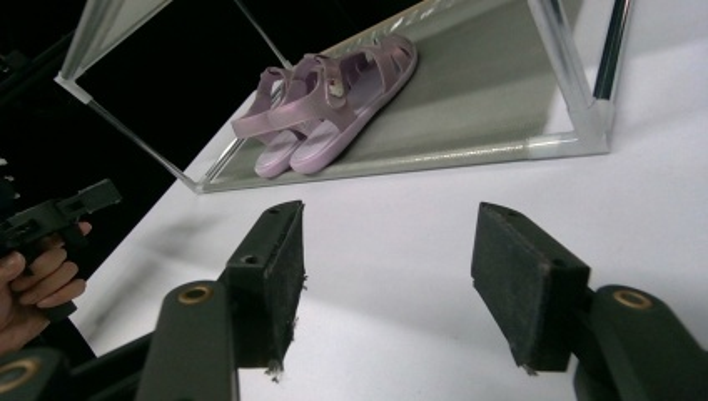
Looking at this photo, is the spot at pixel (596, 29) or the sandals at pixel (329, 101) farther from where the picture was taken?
The sandals at pixel (329, 101)
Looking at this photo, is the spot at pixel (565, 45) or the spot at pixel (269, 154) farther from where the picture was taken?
The spot at pixel (269, 154)
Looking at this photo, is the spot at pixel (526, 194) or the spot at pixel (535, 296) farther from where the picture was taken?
The spot at pixel (526, 194)
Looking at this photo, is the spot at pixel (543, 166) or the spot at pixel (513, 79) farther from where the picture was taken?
The spot at pixel (513, 79)
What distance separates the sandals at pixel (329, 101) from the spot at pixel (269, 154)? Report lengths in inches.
Around 4.1 inches
